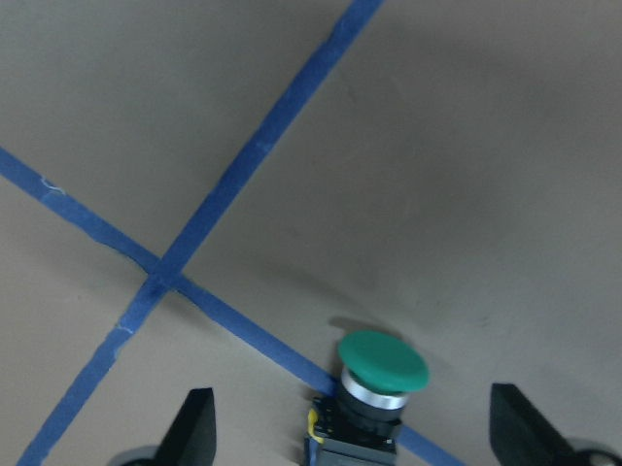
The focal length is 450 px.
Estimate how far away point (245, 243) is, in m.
0.188
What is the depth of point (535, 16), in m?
0.169
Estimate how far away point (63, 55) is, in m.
0.176
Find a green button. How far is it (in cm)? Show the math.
Position in the image: (385, 364)
Opposite edges: (353, 333), (411, 390)
Size in pixels = sqrt((411 - 353)^2 + (390 - 333)^2) = 81 px
Physical size ≈ 3.3 cm
Distance = focal length * physical size / size in pixels = 450 * 3.3 / 81 = 18.3 cm
